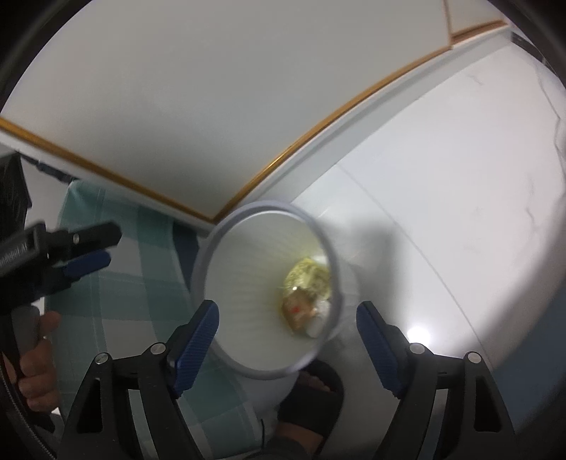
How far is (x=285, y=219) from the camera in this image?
0.281 meters

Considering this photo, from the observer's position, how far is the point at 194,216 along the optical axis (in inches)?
15.05

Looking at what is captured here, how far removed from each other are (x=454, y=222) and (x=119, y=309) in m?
0.528

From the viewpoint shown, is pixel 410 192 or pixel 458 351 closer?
pixel 458 351

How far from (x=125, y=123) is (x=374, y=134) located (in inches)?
18.32

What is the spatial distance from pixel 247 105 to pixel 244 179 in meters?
0.149

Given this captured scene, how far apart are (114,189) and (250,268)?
23.9 centimetres

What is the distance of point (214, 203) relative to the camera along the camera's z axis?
399 millimetres

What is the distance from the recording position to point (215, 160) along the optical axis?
1.078ft

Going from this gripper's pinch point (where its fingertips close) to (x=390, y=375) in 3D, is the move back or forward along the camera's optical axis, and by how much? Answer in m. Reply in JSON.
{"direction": "back", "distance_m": 0.065}

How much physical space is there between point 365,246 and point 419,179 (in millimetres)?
172

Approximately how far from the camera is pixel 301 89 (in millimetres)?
312

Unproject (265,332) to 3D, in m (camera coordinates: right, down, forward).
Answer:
(-0.032, 0.135, 0.307)

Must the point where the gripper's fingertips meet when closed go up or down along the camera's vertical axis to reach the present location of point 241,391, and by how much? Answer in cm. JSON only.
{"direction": "down", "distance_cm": 15.1}

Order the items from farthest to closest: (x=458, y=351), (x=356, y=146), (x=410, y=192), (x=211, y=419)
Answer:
(x=356, y=146), (x=410, y=192), (x=458, y=351), (x=211, y=419)

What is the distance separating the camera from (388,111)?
40.9 centimetres

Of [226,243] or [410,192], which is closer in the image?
[226,243]

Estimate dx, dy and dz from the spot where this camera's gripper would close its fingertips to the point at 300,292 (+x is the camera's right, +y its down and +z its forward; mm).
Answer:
(22, 51, 237)

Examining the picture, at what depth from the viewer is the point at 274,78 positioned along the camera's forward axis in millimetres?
270

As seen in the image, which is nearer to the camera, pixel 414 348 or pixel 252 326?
pixel 414 348

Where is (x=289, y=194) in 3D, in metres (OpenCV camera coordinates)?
(0.006, -0.100, 0.465)

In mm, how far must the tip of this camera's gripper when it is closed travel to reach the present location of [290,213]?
114

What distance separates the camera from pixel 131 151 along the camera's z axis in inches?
8.80

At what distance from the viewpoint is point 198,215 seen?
1.285 feet

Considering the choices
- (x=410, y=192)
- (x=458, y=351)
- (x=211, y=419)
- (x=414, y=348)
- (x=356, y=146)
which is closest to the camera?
(x=414, y=348)

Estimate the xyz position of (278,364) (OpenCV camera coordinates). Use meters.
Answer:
(-0.009, 0.135, 0.214)

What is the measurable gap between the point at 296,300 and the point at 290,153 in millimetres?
275
